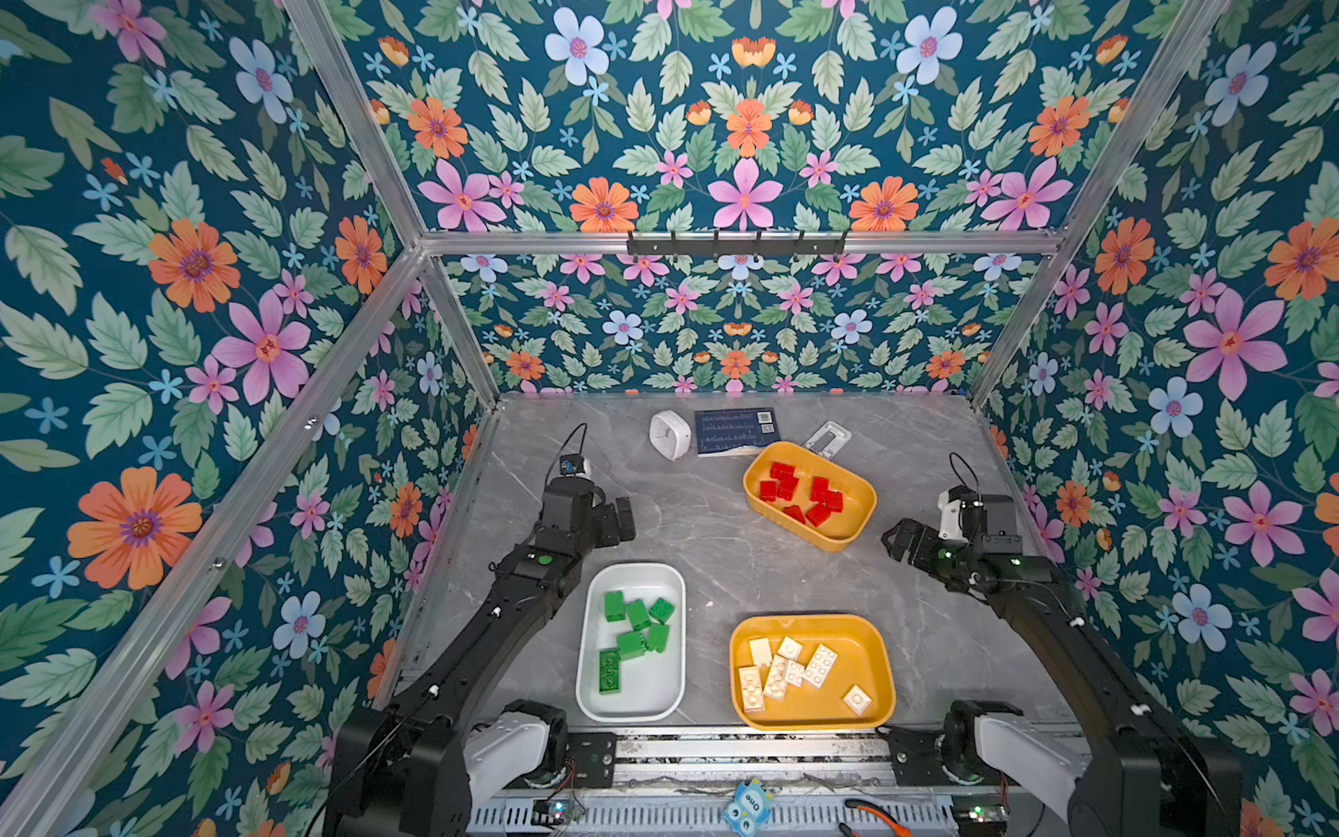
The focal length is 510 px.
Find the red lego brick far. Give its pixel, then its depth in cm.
(784, 474), 105.2 cm
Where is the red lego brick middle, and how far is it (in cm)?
(819, 486), 103.5 cm
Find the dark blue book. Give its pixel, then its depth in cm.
(718, 432), 113.9 cm
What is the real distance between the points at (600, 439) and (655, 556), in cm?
31.9
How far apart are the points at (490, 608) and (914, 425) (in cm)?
96.5
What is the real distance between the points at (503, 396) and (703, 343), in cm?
51.2
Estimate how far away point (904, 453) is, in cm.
112.1
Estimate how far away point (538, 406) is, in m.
1.22
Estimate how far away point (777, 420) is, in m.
1.17
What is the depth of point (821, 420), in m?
1.17
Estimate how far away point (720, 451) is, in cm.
110.4
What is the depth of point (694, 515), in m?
1.03
